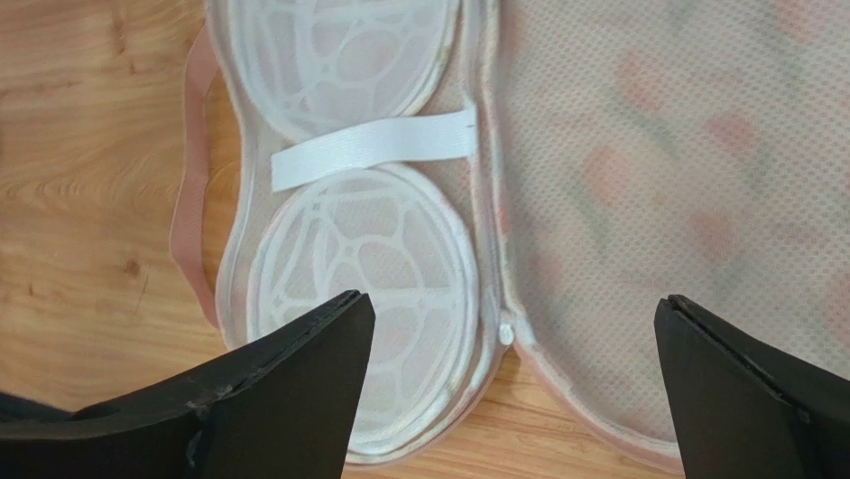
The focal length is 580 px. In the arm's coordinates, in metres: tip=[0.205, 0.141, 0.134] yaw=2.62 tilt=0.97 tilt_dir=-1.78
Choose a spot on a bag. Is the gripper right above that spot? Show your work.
Bag: pixel (649, 118)
Going straight down, the gripper lands at: (625, 284)
Error right in the picture: about 0.012 m
Error up in the picture: about 0.074 m
Picture right, in the arm's axes = (cos(yaw), sin(yaw)) = (cos(2.62), sin(2.62)) = (-0.867, 0.498)
Picture up, in the arm's axes = (-sin(yaw), cos(yaw)) = (-0.498, -0.867)
Move = error right * picture right + error up * picture up = 0.012 * (-0.867, 0.498) + 0.074 * (-0.498, -0.867) = (-0.047, -0.058) m
Target = tip + move = (0.205, 0.141) + (-0.047, -0.058) = (0.158, 0.083) m
Length of the move = sqrt((-0.047)^2 + (-0.058)^2) = 0.075 m
Lined up (within 0.02 m)? 0.075 >= 0.02, so no
